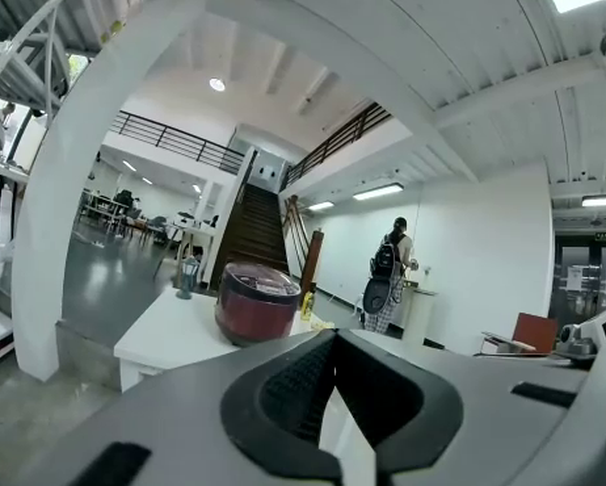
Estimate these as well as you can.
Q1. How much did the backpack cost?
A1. Can't tell from the photo.

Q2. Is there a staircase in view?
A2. Yes, there is.

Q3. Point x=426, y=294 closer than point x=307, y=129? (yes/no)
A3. Yes

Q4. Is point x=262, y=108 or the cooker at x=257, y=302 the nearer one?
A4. cooker at x=257, y=302

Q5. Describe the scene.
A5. A wide-angle view from a gripper shows a large indoor space with white walls, a staircase and an upper level with railings. A dark red rounded appliance sits on a white surface just beyond the gripper, and a person wearing a backpack stands near the wall. More tables and chairs can be seen in the background on the left.

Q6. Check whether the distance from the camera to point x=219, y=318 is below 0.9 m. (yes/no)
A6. Yes

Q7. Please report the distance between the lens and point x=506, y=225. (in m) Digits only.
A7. 1.65

